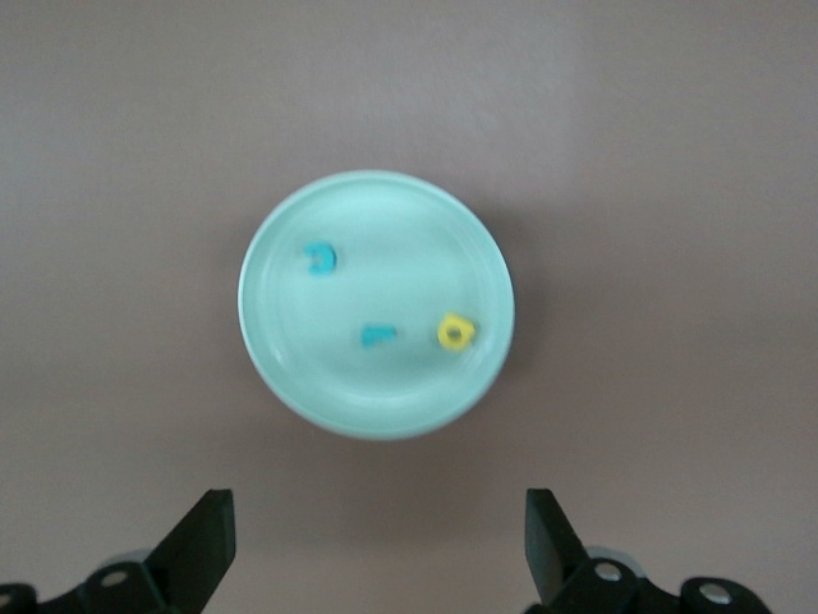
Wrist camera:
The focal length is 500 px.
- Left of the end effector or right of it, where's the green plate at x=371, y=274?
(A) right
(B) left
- (B)
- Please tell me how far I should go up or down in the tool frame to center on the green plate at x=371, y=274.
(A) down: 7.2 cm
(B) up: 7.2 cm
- (B)
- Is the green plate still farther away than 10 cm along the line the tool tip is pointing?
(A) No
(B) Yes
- (B)
